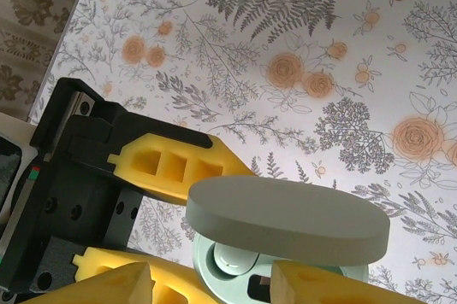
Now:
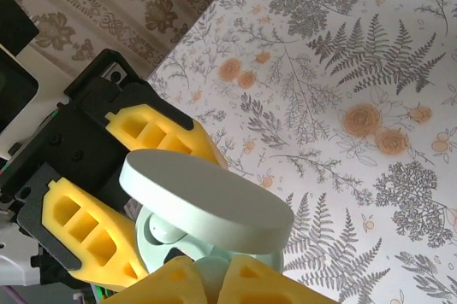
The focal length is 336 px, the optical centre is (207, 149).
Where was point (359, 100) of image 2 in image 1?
[277, 50]
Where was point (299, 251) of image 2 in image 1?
hidden
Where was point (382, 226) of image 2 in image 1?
[332, 168]
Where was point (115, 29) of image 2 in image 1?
out of view
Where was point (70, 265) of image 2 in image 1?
moved
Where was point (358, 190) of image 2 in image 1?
[301, 141]
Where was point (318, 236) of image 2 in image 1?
hidden
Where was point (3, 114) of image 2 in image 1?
moved
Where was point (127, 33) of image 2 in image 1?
out of view
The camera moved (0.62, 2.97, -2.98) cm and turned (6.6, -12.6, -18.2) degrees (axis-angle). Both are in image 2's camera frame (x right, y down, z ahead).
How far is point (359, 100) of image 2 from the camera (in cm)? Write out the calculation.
In image 1: (277, 50)
Lens distortion: small
Corrected for the turn = (277, 50) rotated by (-6.6, 12.6, 18.2) degrees = (379, 124)
Parallax in y = 124 − 100 = 24 px
Pixels from centre = 124 − 149 = -25 px
Depth = (focal length × move down − pixels from centre × move ahead) / parallax = (336 × 2.97 − (-25) × (-2.98)) / 24 = (997.92 − 74.5) / 24 = 923.42 / 24 = 38.5 cm
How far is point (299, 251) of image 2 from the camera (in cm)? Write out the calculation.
In image 1: hidden, so can't triangulate
Depth ≈ 36.7 cm
